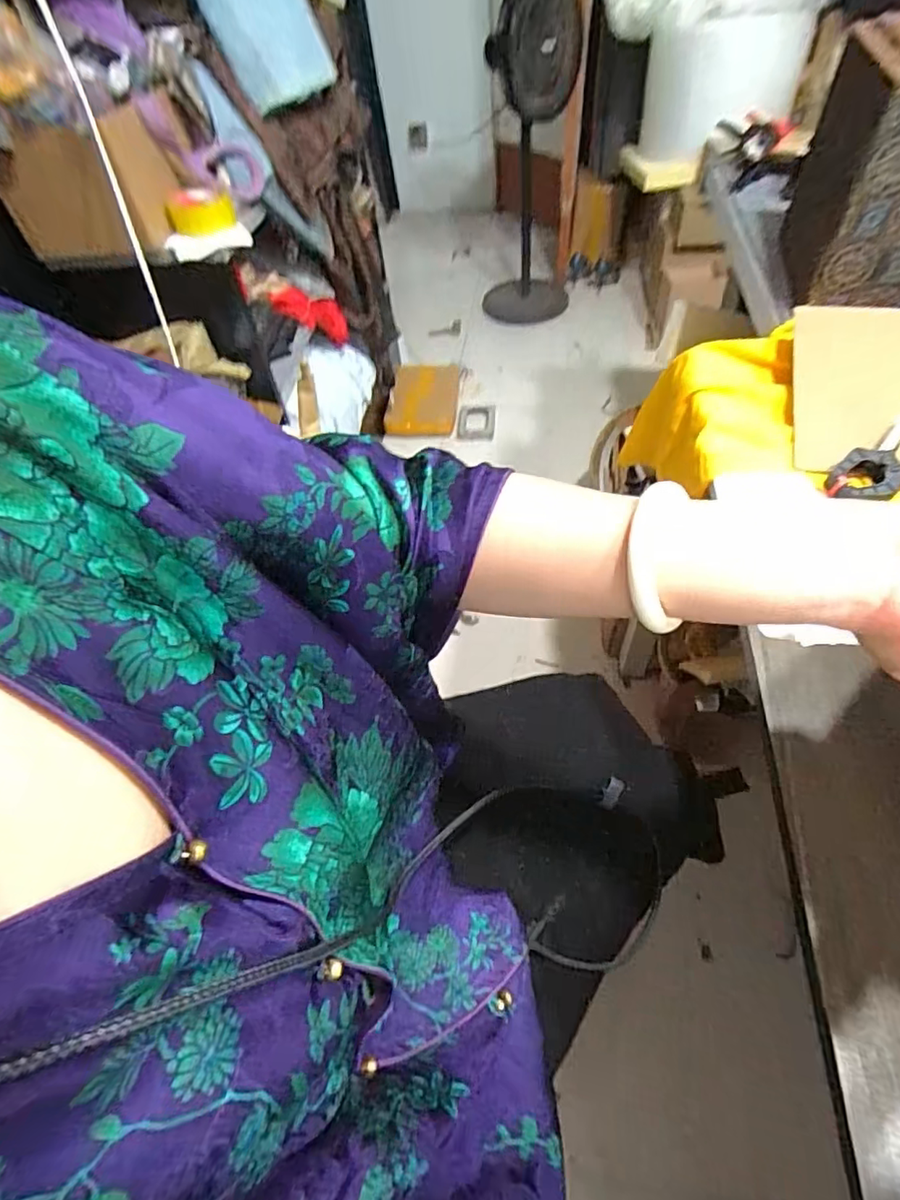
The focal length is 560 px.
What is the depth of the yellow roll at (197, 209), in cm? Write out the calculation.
Edges: (166, 213), (236, 213)
Physical size ~ 11.1 cm
Size in pixels = 236 - 166 = 70 px
Depth = focal length * physical size / size in pixels = 560 * 11.1 / 70 = 88.8 cm
